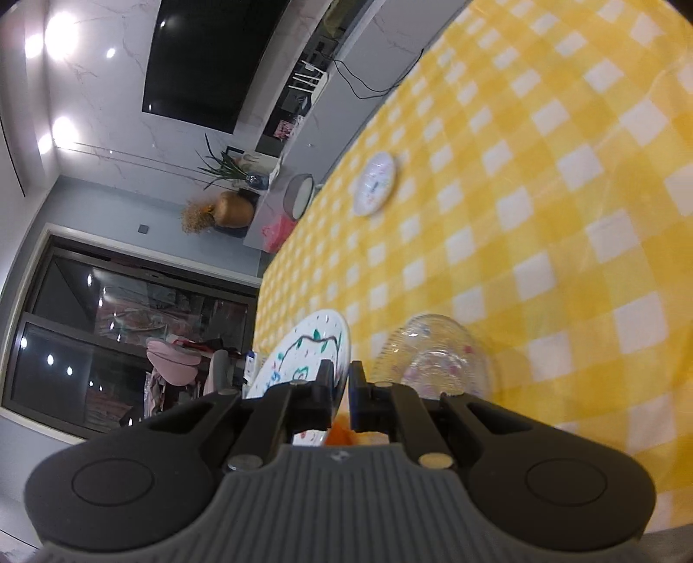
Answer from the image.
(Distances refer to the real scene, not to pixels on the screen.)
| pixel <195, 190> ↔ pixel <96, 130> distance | 3.3 feet |
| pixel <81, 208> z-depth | 7.0 feet |
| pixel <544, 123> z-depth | 0.6 feet |
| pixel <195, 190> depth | 7.7 feet |
